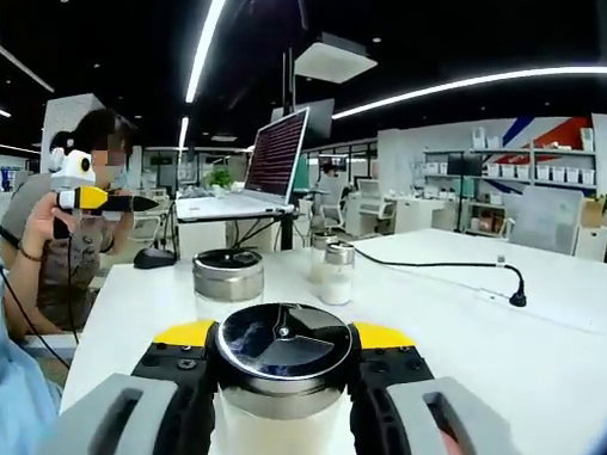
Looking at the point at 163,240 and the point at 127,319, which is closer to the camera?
the point at 127,319

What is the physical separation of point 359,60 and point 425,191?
118.64 inches

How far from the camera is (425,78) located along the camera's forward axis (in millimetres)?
3219

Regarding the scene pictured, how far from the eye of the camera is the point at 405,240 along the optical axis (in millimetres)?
844

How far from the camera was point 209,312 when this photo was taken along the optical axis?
0.542 feet

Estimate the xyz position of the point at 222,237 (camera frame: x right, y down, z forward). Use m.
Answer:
(-0.680, 0.086, 2.059)

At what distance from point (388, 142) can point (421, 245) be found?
4.902 m

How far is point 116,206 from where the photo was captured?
0.332 metres

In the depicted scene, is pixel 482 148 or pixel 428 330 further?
pixel 482 148

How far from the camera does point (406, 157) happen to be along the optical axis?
15.990 ft

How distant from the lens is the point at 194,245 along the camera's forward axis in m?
1.949

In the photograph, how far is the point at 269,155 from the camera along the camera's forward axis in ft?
2.347

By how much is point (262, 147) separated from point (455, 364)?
0.773 m

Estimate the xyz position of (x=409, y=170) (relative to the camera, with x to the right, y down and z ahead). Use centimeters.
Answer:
(223.5, -116.6, 487.1)

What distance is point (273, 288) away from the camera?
1.413 ft

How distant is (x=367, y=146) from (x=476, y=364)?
560.7 cm

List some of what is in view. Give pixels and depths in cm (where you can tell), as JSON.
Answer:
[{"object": "black cable", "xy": [442, 265]}, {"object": "brushed-metal lid", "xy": [228, 275], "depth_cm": 16.4}, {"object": "open silver laptop", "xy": [251, 182], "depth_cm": 81.1}, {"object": "white table", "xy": [574, 343]}]

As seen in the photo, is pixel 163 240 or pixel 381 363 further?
pixel 163 240
